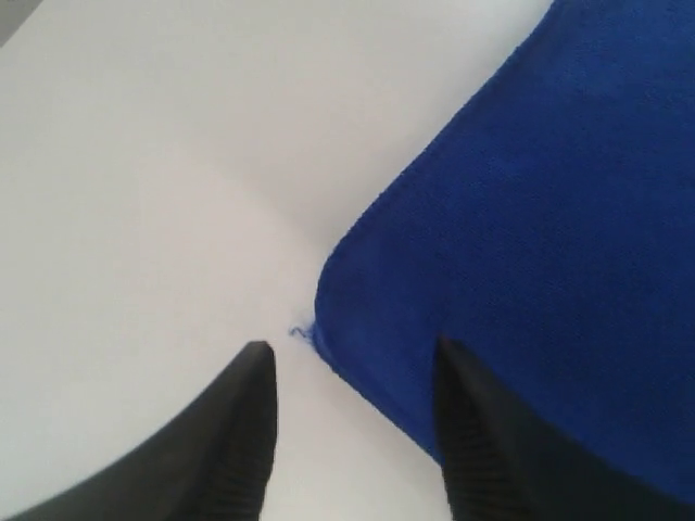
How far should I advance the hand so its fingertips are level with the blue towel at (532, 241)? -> 8.0 centimetres in the pointing direction.
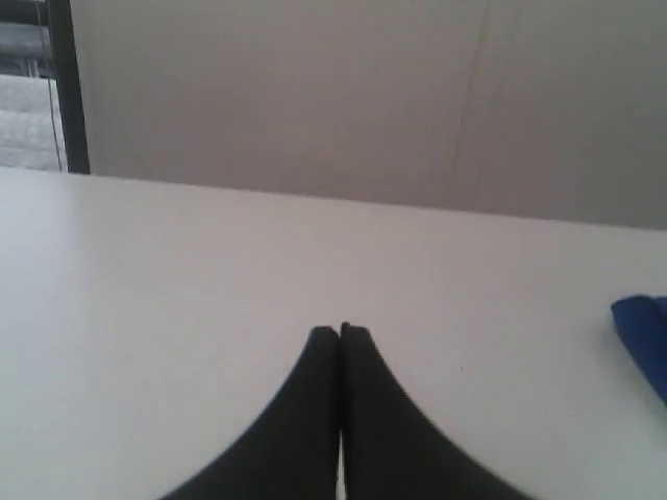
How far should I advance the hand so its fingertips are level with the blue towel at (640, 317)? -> 29.7 centimetres in the pointing direction.
